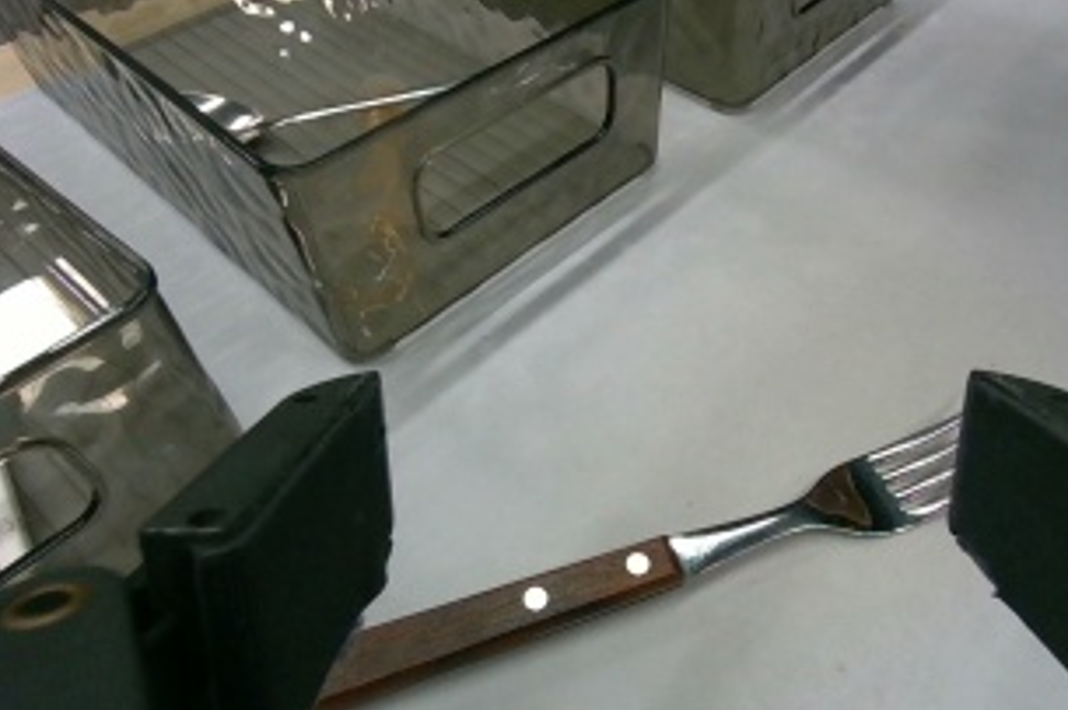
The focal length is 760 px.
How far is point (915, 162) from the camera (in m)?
0.31
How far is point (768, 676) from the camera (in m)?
0.18
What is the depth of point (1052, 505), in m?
0.08
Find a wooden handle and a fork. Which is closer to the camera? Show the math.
Wooden handle: at (414, 648), depth ≈ 17.7 cm
Fork: at (884, 491), depth ≈ 21.3 cm
Comparison: 17.7 < 21.3
Closer to the camera: wooden handle
